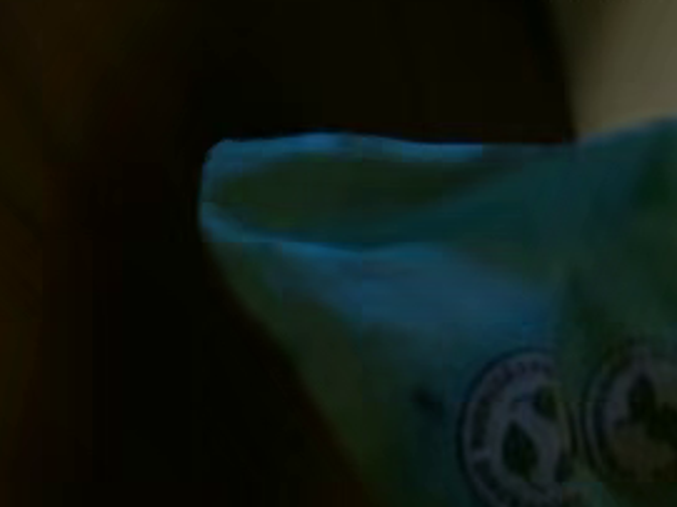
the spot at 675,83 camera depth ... 8.8 in
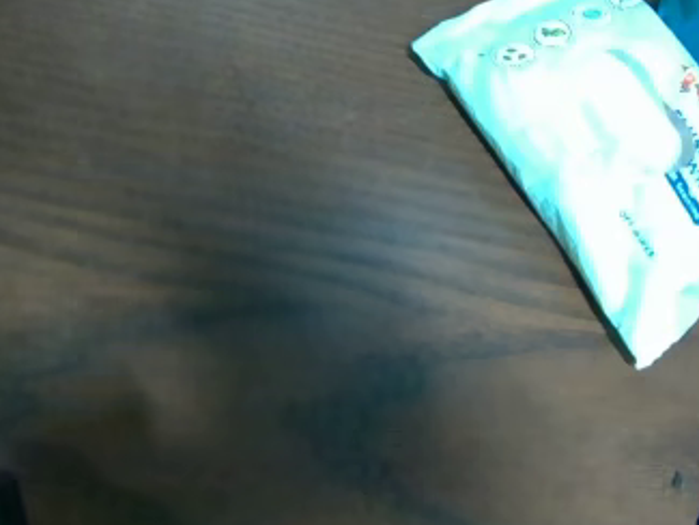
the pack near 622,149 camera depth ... 8.4 in
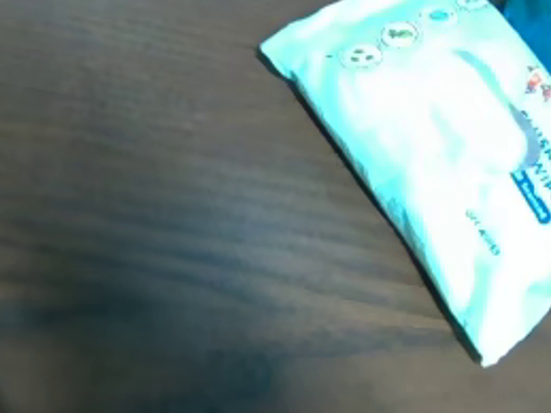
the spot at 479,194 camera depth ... 8.6 in
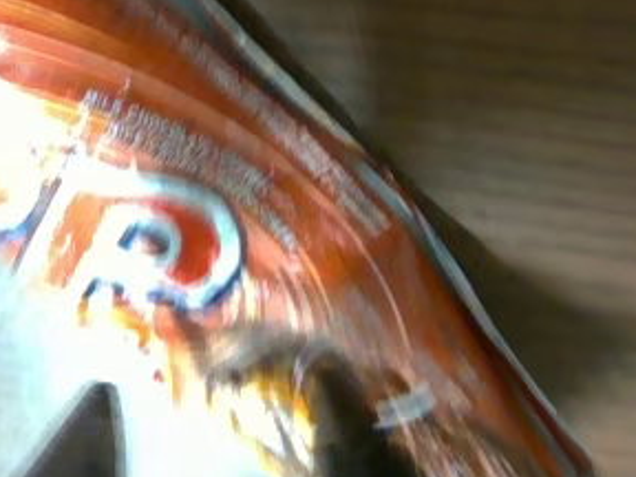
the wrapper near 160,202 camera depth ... 4.1 in
